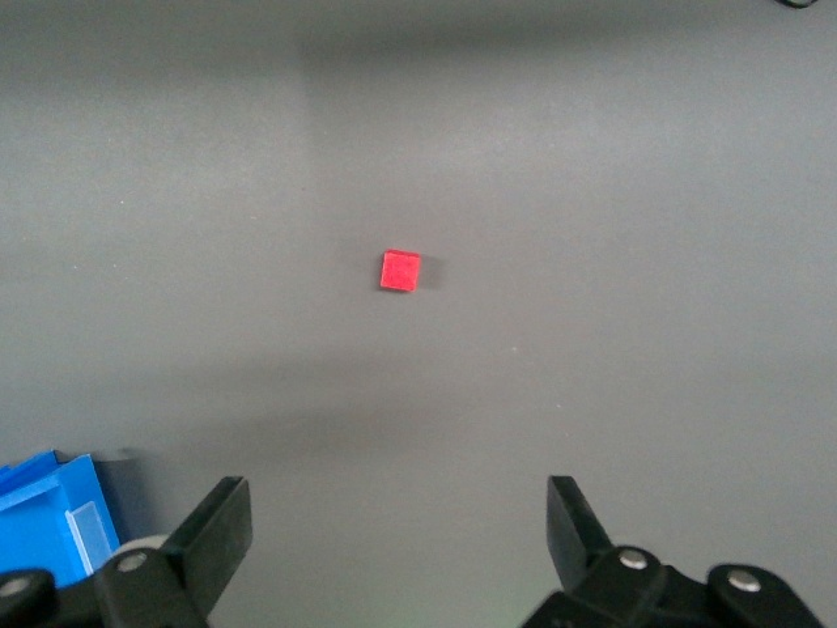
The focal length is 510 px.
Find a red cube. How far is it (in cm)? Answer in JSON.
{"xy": [402, 272], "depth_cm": 53.1}
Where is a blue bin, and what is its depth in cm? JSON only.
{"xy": [46, 517], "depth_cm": 58.6}
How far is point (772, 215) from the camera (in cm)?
54.1
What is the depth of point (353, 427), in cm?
59.2
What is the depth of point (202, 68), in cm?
51.0
